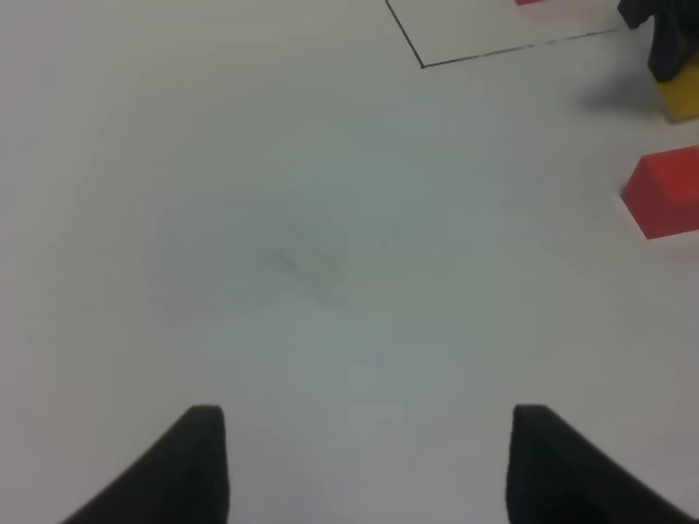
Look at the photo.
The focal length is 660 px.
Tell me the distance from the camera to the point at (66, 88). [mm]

507 mm

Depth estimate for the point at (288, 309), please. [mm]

401 mm

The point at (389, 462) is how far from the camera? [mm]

349 mm

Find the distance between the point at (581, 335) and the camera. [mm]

397 mm

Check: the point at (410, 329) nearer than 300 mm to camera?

No

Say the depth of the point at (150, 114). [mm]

495 mm

